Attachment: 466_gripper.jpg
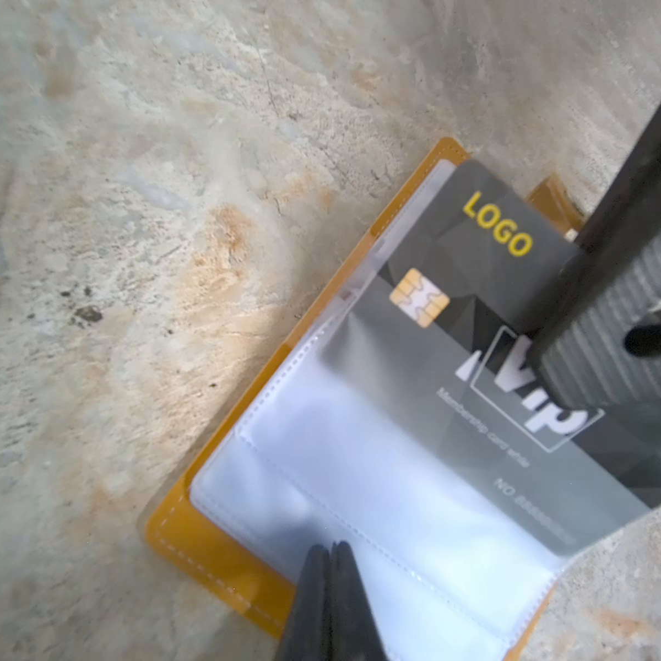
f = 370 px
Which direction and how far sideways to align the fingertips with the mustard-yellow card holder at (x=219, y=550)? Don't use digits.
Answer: Three centimetres to the left.
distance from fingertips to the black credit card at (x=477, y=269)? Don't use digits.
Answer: Eight centimetres.
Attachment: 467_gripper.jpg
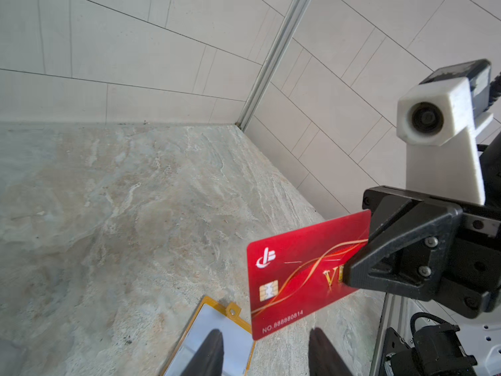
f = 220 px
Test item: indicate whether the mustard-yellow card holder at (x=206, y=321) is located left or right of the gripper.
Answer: Left.
